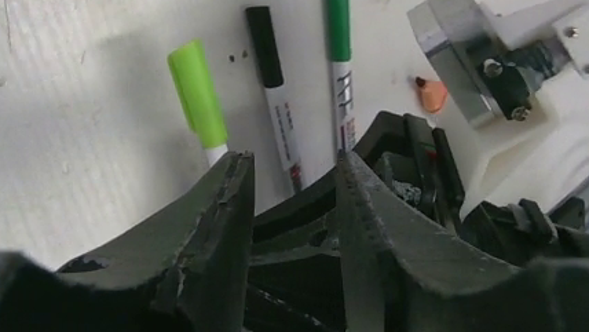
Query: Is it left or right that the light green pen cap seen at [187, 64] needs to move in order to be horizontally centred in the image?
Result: right
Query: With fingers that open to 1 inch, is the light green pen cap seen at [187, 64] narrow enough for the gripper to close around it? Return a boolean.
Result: true
